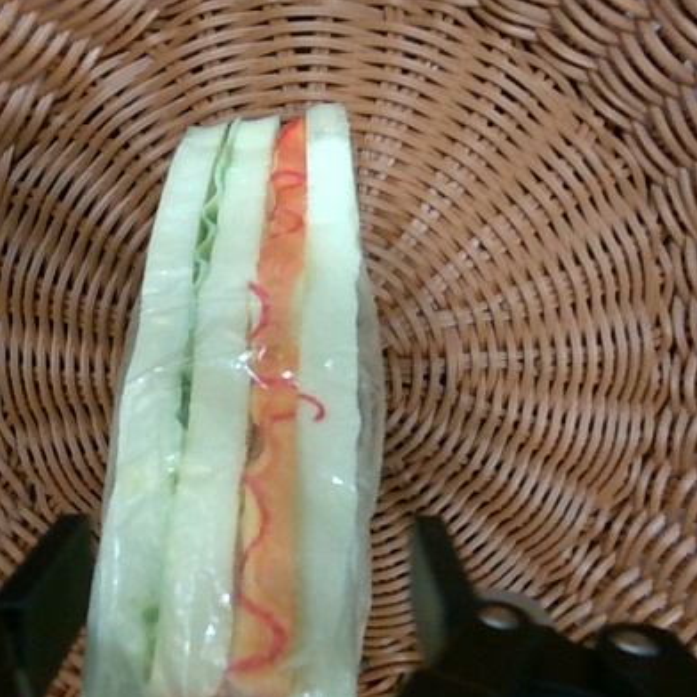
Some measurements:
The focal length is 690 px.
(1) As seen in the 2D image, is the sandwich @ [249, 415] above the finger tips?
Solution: Yes.
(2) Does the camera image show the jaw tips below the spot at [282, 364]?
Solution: Yes.
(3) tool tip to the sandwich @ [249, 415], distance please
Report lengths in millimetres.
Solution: Approx. 42 millimetres.
